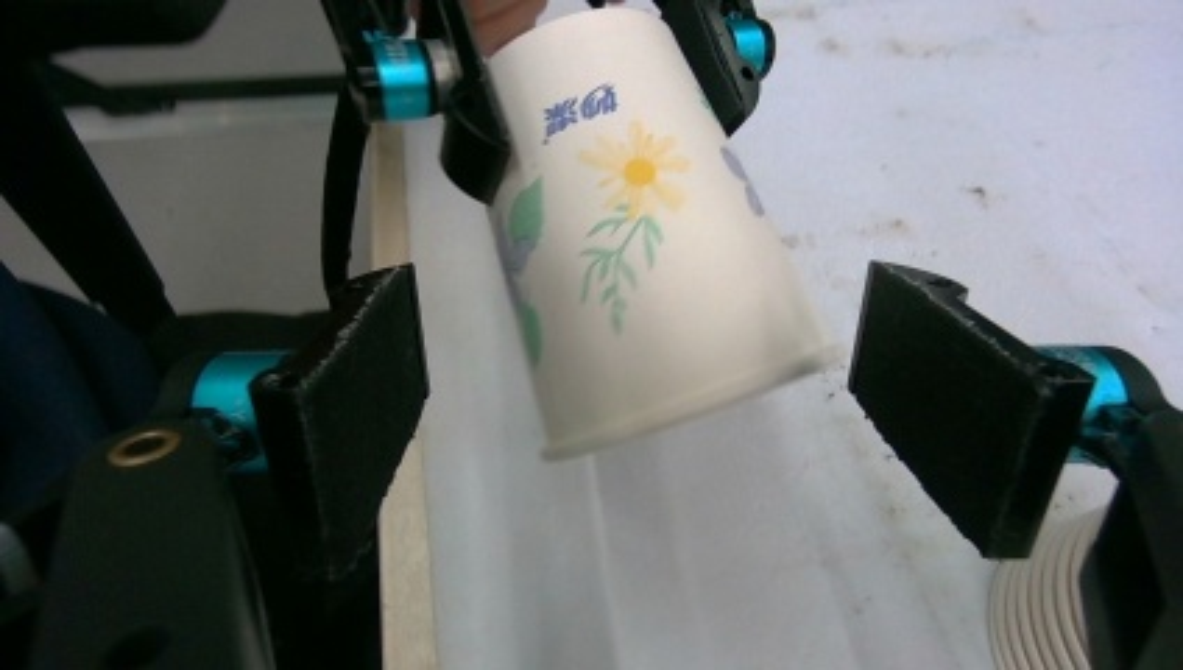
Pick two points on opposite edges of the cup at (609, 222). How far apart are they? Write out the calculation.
Physical size ≈ 5.3 cm
Edge pixels: (499, 261), (741, 177)
Apparent size = √((741 - 499)² + (261 - 177)²) = 256 px
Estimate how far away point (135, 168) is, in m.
1.190
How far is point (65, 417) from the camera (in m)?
0.237
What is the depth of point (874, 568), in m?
0.183
